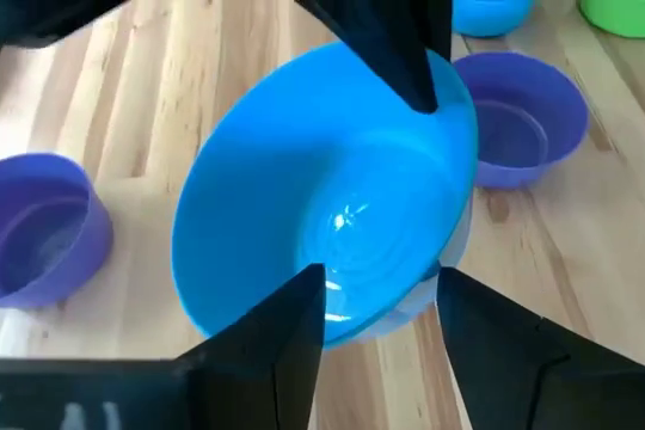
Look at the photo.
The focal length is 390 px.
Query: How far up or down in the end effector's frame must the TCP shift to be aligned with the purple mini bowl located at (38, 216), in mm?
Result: down by 53 mm
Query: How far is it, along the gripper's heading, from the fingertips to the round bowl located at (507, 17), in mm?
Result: 320 mm
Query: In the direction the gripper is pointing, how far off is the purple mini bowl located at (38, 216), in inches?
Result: 8.0 in
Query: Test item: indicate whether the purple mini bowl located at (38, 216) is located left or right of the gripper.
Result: left
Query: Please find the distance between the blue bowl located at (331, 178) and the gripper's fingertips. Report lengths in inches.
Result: 3.1 in
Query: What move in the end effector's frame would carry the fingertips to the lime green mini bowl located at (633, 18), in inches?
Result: right by 10.1 in, up by 4.4 in, forward by 12.4 in
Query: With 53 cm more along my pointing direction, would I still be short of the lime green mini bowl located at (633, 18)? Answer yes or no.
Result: no
